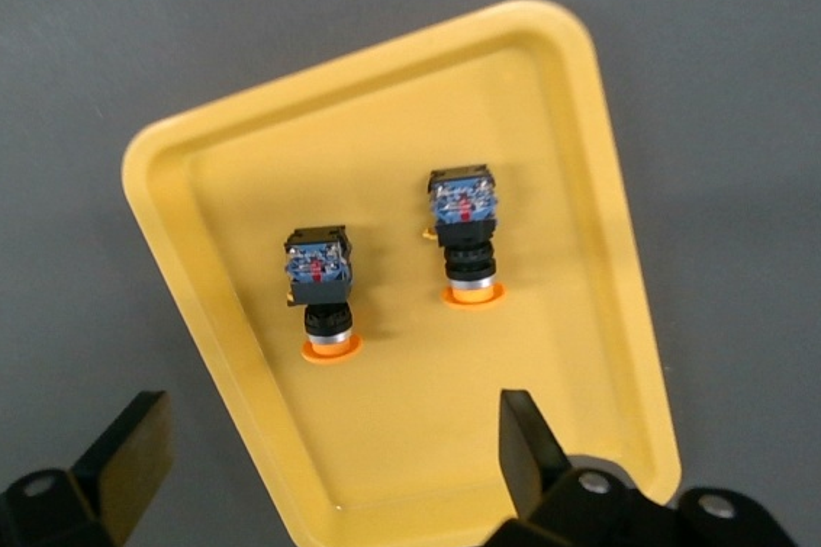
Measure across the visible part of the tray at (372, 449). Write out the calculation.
Actual span ≈ 26.7 cm
Edge pixels: (197, 340), (632, 240)
Apparent span = √((632 - 197)² + (340 - 240)²) = 446 px
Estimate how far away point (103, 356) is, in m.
0.401
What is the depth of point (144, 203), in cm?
32.3
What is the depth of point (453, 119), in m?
0.320
